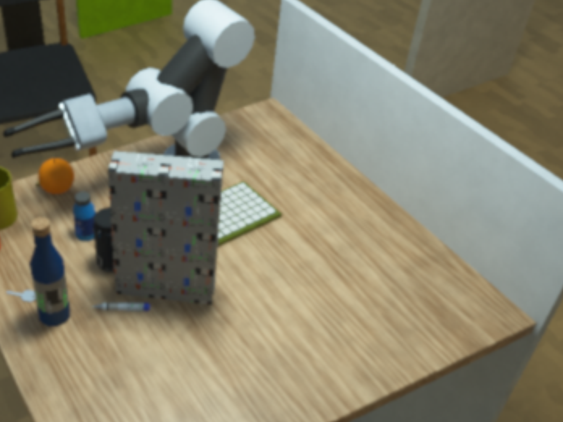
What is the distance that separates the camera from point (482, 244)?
1.521 metres

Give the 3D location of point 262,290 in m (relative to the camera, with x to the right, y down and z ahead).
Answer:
(-0.037, 0.150, 1.457)

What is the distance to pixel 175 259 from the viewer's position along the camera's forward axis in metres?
1.338

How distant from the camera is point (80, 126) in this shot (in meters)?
1.407

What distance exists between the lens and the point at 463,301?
1.493 m

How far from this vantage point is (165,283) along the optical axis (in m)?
1.381

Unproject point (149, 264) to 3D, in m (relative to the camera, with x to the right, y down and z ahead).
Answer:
(-0.237, 0.095, 1.350)

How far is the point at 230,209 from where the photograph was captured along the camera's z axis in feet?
5.249

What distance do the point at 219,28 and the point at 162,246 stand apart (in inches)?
17.52

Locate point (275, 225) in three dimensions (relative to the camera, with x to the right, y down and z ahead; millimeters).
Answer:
(-15, 30, 1598)

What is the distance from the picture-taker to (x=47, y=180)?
5.101 ft

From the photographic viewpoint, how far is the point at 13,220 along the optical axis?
151.7 centimetres

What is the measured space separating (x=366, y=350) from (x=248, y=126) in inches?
27.21

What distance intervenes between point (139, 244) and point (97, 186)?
14.60 inches

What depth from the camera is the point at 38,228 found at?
3.902 feet
